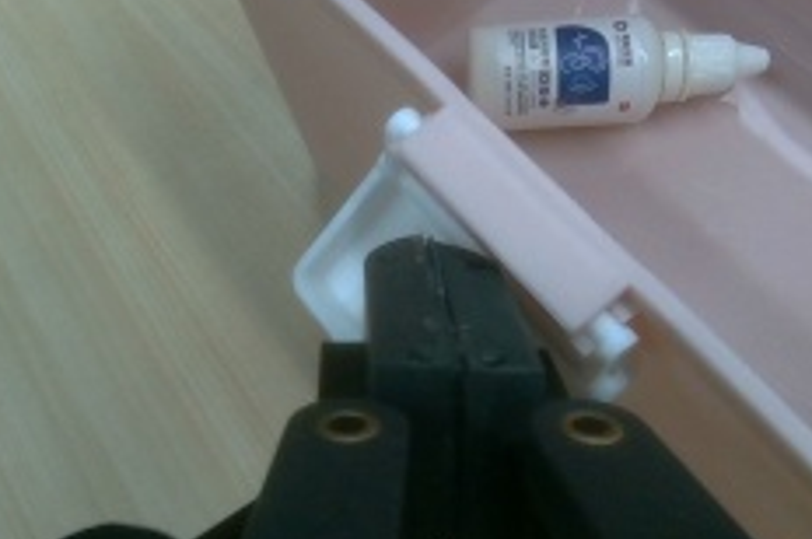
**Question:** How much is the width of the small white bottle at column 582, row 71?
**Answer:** 28 millimetres

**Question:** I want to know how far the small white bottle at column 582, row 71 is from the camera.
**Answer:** 209 millimetres or so.

